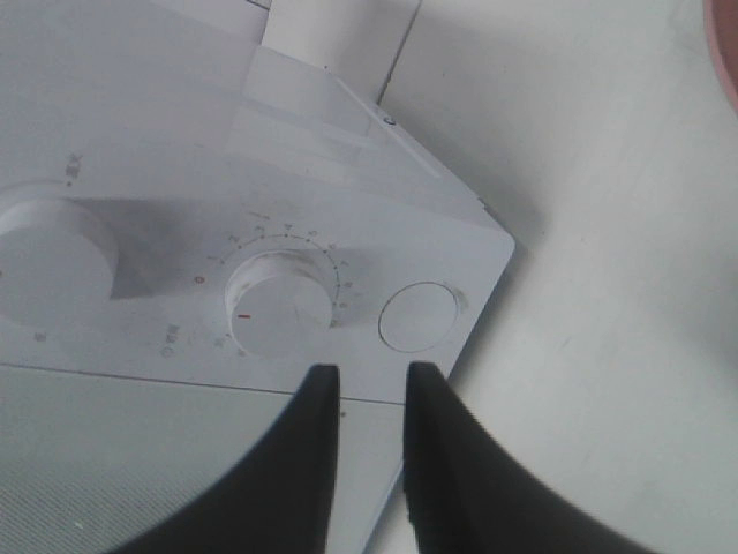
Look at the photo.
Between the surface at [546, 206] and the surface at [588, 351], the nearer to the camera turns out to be the surface at [588, 351].
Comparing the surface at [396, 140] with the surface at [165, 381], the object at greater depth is the surface at [396, 140].
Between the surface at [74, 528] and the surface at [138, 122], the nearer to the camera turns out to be the surface at [138, 122].
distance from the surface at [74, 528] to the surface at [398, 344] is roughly 0.16 metres
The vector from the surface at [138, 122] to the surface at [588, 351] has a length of 0.18 metres.
